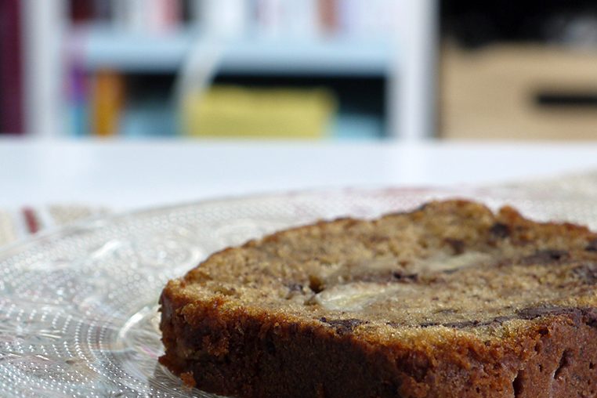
| the yellow object on shelf at x=261, y=113 z distance from camera | 1.79 m. |
| the yellow object on shelf at x=261, y=113 longest dimension | 0.16 m. |
| the wooden crate at x=586, y=93–the yellow object on shelf at x=261, y=113 distance | 0.43 m. |
